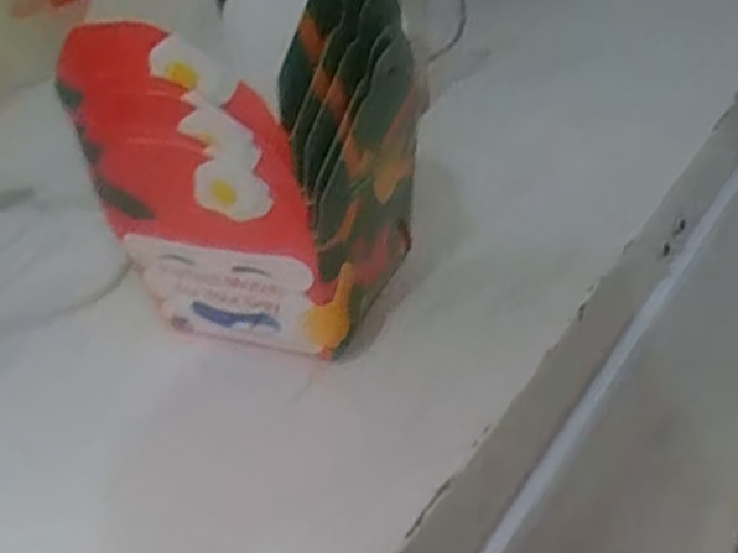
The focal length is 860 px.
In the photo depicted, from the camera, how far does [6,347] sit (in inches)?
16.73

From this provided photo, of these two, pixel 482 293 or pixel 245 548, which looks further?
pixel 482 293

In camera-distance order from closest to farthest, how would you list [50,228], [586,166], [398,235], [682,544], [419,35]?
[398,235]
[50,228]
[419,35]
[586,166]
[682,544]

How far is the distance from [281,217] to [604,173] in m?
0.905

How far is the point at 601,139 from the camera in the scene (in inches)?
42.60

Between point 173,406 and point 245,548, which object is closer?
point 245,548

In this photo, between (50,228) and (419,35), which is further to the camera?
(419,35)

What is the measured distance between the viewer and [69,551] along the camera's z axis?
0.320m

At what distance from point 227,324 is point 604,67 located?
24.89 inches

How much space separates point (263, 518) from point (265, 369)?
71 mm

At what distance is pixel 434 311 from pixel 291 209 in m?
0.105

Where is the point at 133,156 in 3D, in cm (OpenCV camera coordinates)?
(-8.9, -4.6, 33.2)

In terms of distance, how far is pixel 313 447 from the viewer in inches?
14.38

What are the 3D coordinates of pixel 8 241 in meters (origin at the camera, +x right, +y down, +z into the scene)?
(-0.208, -0.020, 0.511)

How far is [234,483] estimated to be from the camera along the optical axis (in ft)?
1.134

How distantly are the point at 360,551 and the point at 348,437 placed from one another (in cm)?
6.5

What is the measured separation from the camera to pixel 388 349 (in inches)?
15.28

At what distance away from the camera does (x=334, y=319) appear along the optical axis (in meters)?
0.362

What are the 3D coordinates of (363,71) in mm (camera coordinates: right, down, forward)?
(-2, -78, 324)

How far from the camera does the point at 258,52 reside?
0.415 metres

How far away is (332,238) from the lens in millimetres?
339

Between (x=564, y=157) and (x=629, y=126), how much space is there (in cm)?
14.3

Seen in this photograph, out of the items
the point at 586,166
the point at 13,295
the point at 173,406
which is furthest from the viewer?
the point at 586,166
